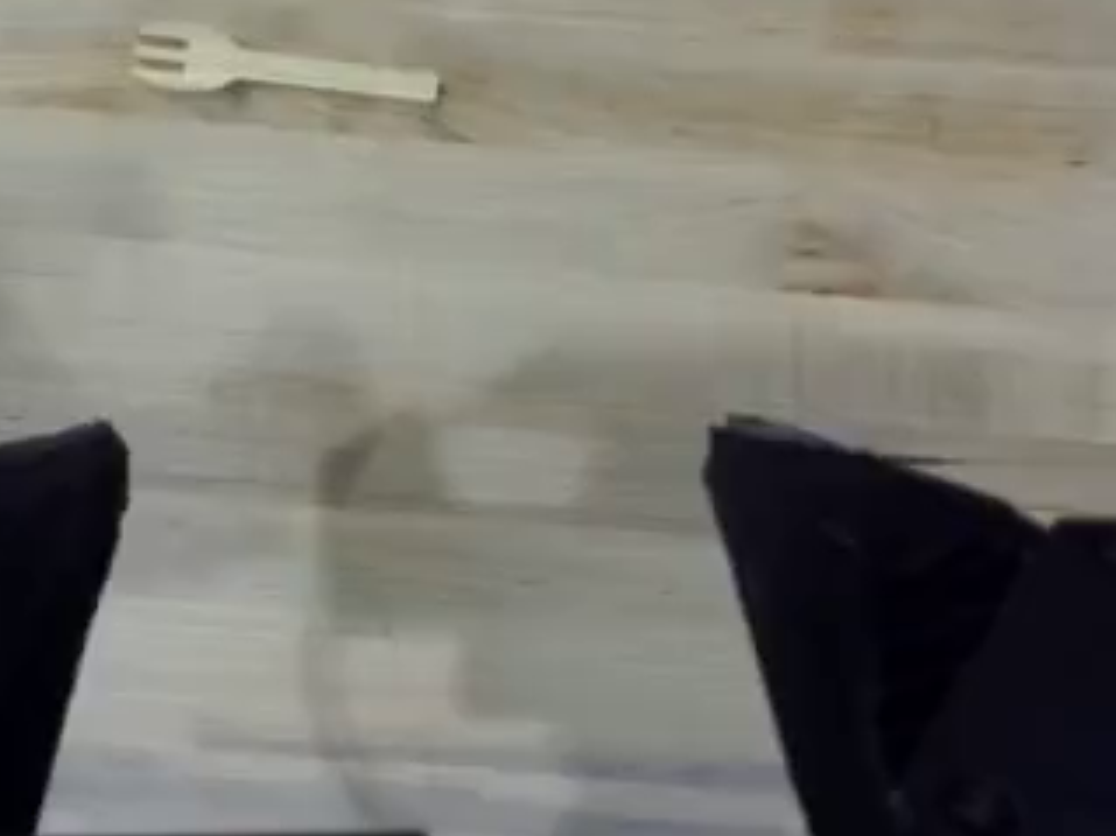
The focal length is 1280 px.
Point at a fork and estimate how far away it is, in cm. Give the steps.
Pixel: (194, 57)
Edge pixels: (134, 53), (392, 67)
Size in the image = sqrt((392 - 134)^2 + (67 - 53)^2) = 258 px
Physical size ≈ 9.6 cm
Distance = focal length * physical size / size in the image = 1280 * 9.6 / 258 = 47.6 cm
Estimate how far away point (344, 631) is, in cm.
46.6
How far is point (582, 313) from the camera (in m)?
0.474
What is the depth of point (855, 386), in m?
0.473
